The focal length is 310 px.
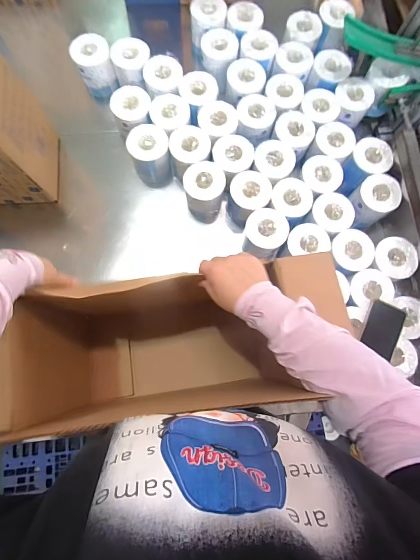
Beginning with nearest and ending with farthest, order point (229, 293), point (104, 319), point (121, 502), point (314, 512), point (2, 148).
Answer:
1. point (121, 502)
2. point (314, 512)
3. point (229, 293)
4. point (2, 148)
5. point (104, 319)

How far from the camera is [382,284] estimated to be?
69.6cm

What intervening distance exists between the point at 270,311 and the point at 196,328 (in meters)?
0.38

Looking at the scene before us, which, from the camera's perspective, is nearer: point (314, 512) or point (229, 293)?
point (314, 512)

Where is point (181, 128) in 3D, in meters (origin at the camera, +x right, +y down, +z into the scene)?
(-0.071, -0.373, 0.759)

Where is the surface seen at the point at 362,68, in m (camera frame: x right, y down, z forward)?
(0.430, -0.598, 0.871)

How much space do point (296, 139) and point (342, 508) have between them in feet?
2.49

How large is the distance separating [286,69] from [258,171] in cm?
32.9

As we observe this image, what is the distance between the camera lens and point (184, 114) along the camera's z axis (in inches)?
30.45

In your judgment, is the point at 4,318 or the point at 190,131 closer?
the point at 4,318

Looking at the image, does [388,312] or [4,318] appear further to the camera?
[388,312]

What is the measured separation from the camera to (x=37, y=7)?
1.00 metres

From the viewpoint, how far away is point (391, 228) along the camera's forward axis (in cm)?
83.9

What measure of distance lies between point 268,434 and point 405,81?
93.0 cm

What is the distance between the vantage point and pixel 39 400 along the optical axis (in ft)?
1.66

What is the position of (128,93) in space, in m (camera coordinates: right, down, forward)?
(-0.205, -0.467, 0.774)

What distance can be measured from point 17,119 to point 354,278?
80.7 centimetres

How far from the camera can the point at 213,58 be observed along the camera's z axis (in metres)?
0.82

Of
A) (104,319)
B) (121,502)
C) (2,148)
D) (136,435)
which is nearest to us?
(121,502)

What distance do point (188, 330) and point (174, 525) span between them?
0.58 meters

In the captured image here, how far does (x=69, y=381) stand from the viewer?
631 mm

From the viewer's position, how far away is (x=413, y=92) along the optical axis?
0.80 m

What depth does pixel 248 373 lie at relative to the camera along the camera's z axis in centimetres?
72.4
